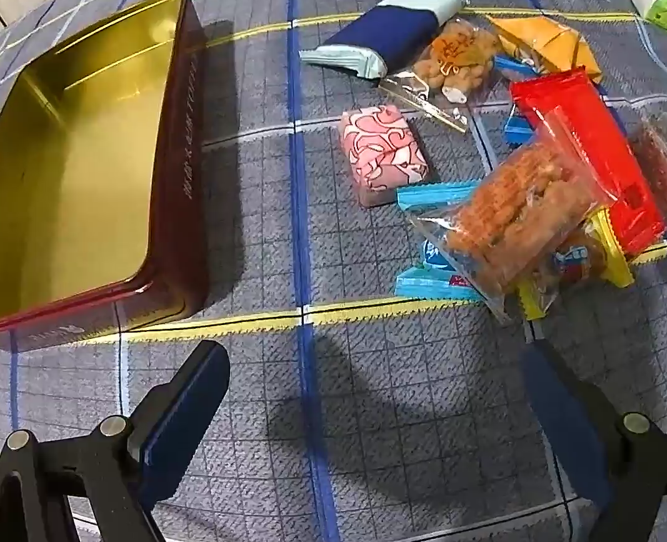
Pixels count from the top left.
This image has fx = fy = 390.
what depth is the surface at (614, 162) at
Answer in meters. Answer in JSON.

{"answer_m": 0.157}

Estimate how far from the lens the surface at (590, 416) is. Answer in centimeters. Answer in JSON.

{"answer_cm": 6.7}

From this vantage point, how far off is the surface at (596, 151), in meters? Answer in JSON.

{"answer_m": 0.158}

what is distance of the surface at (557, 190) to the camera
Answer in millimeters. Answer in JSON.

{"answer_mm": 139}

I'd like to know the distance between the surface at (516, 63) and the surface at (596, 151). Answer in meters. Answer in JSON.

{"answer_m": 0.077}

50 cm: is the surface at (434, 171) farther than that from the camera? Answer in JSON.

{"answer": false}

